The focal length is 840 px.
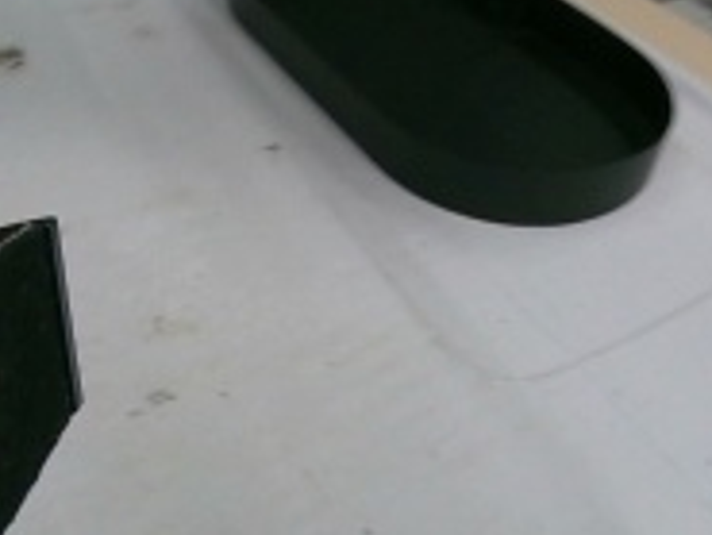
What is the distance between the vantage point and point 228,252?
340 millimetres

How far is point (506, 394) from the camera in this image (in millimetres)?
297

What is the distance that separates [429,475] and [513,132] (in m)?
0.20

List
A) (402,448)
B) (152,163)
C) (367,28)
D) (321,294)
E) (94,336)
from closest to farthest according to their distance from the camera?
(402,448)
(94,336)
(321,294)
(152,163)
(367,28)

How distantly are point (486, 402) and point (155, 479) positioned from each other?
0.369 feet

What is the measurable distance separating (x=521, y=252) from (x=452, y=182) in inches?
1.63

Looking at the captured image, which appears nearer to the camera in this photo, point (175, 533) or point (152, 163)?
point (175, 533)

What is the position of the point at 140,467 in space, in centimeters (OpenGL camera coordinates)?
(-6.7, -6.2, -26.7)

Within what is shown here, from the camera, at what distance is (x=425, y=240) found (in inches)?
13.88

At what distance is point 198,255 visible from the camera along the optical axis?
33.6cm

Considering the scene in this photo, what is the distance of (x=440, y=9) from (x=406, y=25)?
0.03 meters

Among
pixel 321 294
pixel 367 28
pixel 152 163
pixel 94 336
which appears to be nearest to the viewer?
pixel 94 336

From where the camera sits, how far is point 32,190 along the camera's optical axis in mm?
359

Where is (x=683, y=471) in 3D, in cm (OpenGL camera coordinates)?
(10.8, -6.7, -27.8)

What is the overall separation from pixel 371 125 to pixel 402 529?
0.18 metres

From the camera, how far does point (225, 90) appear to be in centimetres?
42.4

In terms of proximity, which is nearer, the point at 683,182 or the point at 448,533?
the point at 448,533

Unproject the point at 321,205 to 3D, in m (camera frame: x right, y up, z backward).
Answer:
(-0.015, 0.027, -0.363)

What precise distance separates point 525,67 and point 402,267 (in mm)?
179

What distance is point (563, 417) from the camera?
0.29 metres

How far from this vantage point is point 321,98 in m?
0.41

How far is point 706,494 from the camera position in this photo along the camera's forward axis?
0.27 m

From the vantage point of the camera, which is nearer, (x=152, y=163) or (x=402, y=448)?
(x=402, y=448)
